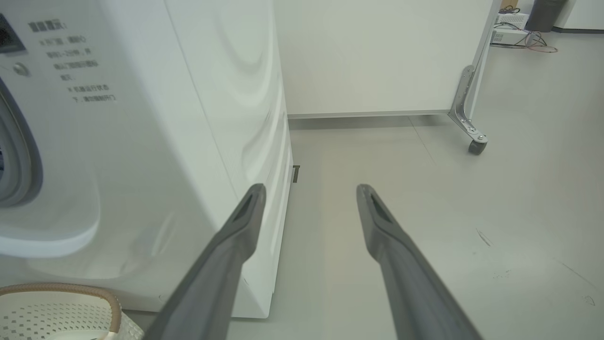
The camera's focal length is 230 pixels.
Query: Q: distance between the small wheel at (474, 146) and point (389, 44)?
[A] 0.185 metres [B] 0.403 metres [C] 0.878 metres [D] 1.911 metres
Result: B
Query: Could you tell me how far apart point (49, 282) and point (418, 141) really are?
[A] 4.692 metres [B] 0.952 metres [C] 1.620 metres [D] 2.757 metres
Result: B
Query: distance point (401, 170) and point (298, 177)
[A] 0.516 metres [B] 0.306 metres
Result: B
